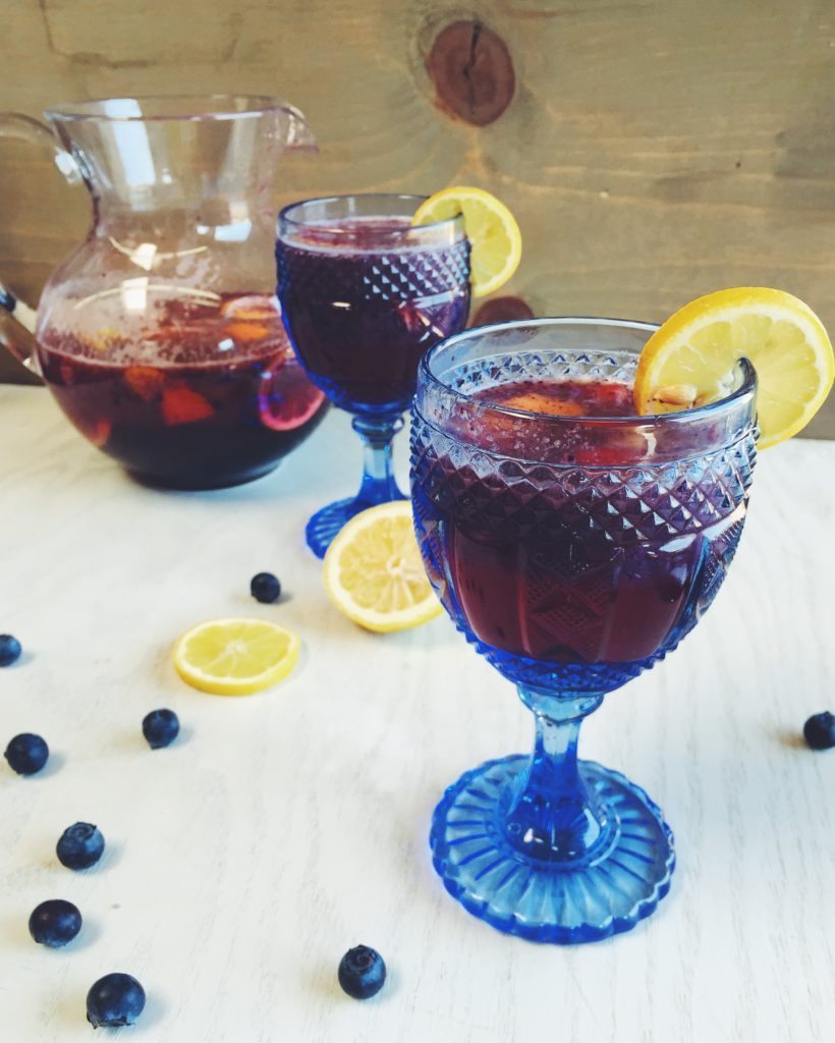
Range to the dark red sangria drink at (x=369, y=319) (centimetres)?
Estimated at 61.1 centimeters.

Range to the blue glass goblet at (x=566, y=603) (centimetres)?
Estimated at 42.7 centimeters.

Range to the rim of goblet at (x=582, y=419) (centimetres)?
Estimated at 40.3 centimeters.

